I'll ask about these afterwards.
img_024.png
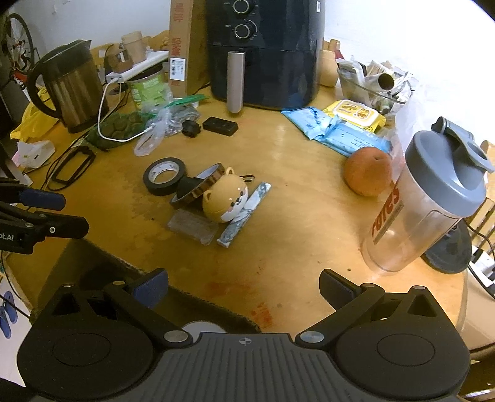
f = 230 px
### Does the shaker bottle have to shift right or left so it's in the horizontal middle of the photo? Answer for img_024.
Left

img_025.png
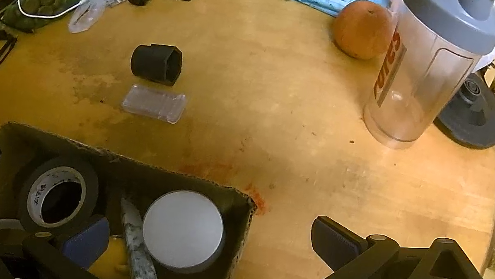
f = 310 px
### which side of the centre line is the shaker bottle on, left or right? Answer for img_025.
Right

